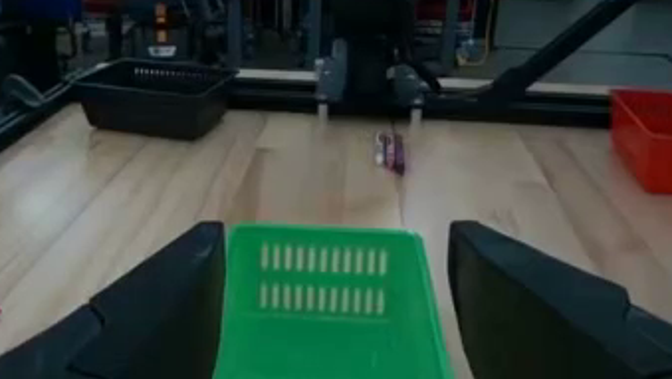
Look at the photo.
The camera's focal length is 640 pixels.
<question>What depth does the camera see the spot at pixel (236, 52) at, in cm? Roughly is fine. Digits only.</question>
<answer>285</answer>
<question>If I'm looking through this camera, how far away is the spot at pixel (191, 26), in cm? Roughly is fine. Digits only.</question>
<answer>269</answer>
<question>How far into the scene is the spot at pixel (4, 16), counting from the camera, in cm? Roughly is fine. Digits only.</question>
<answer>270</answer>
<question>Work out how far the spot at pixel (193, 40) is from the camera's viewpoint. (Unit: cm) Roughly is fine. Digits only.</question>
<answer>265</answer>
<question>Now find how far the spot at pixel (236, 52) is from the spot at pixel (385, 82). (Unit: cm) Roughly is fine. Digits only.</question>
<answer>223</answer>
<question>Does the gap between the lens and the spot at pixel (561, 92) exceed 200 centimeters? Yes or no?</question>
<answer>no</answer>
